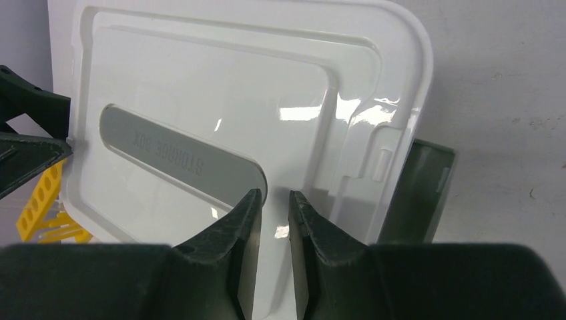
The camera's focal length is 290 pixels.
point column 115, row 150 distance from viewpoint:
23.4 centimeters
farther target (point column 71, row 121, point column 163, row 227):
point column 71, row 121
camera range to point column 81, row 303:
2.9 centimeters
